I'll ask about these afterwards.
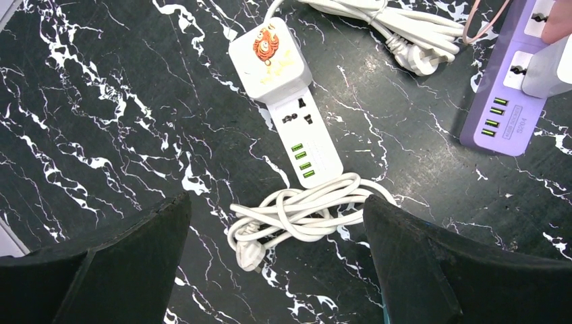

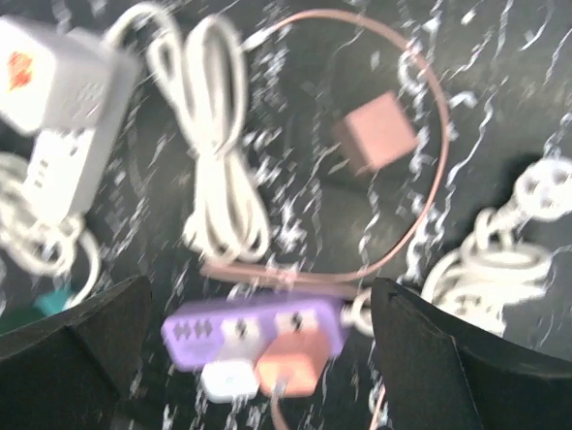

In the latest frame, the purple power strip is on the left.
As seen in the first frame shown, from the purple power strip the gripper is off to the left.
